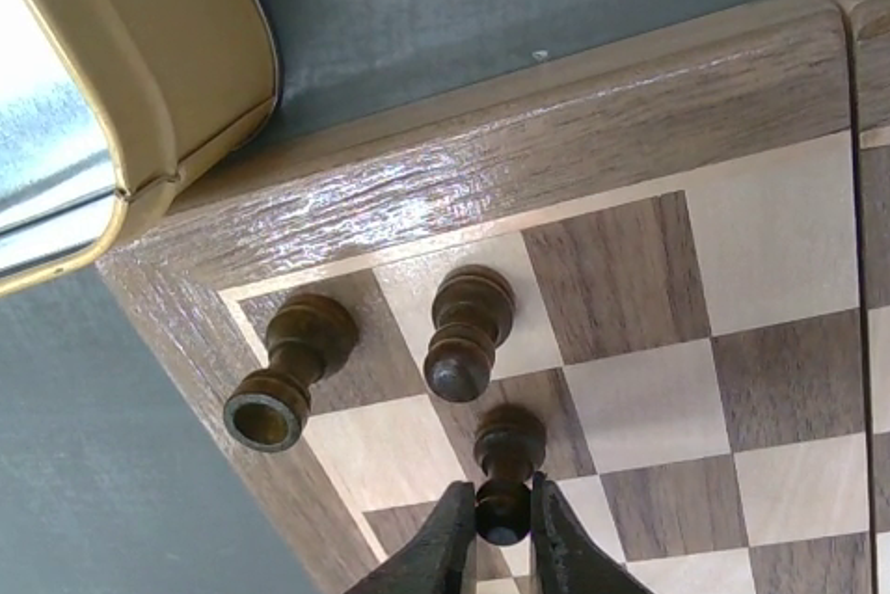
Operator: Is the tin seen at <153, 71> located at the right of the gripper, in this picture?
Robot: No
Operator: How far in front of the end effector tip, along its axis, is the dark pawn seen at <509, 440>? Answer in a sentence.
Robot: Counting only the direction the gripper points, the dark pawn seen at <509, 440> is ahead of the jaw tips by 1.0 cm.
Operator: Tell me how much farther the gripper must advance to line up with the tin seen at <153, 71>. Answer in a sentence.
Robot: The approach depth from the fingertips to the tin seen at <153, 71> is about 2.0 cm.
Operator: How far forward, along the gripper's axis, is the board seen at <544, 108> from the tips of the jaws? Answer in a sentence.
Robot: Along where the gripper points, the separation between its tips and the board seen at <544, 108> is 3.2 cm.
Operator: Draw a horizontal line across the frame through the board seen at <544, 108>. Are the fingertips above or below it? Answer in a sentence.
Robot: The fingertips appear below the board seen at <544, 108> in the frame.
